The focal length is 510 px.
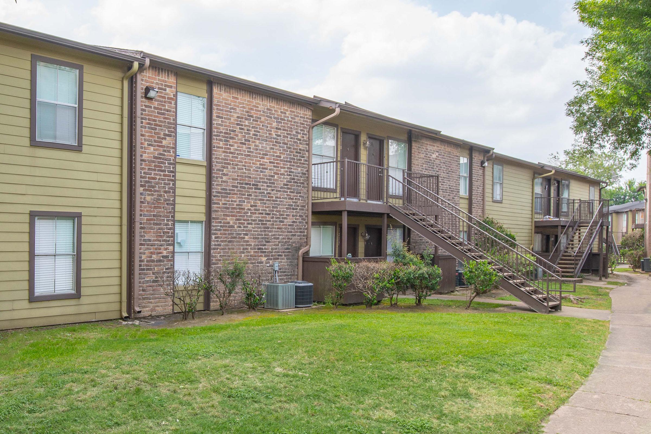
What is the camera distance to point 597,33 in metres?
17.6

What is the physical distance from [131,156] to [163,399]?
6401 millimetres

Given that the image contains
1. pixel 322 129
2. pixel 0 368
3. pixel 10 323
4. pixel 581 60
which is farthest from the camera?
pixel 581 60

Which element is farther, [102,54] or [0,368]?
[102,54]

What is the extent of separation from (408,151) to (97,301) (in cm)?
1083

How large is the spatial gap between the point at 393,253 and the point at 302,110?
4830 mm

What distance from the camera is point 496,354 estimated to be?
6.85 metres

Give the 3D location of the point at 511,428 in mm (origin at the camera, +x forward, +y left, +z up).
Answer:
(4535, -1667, -1895)

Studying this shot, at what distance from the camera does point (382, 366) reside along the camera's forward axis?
20.2ft

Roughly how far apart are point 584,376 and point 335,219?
909 cm

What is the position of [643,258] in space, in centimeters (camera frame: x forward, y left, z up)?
(2873, -1806, -236)

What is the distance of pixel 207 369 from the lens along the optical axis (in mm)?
5809

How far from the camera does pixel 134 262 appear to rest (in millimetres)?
9953

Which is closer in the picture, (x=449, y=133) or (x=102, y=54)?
(x=102, y=54)

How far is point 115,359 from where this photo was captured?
6.14 m

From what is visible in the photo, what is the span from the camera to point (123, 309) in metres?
9.90

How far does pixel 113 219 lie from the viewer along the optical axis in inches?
390

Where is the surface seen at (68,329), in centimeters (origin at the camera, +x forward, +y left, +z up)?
(866, 440, -192)

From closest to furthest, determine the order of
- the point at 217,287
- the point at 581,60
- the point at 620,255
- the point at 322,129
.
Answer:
the point at 217,287
the point at 322,129
the point at 581,60
the point at 620,255

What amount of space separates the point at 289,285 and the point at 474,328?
4.49 meters

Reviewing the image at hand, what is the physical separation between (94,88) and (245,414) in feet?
24.9

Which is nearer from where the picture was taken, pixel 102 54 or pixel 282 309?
pixel 102 54

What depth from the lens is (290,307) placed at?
11.6 metres
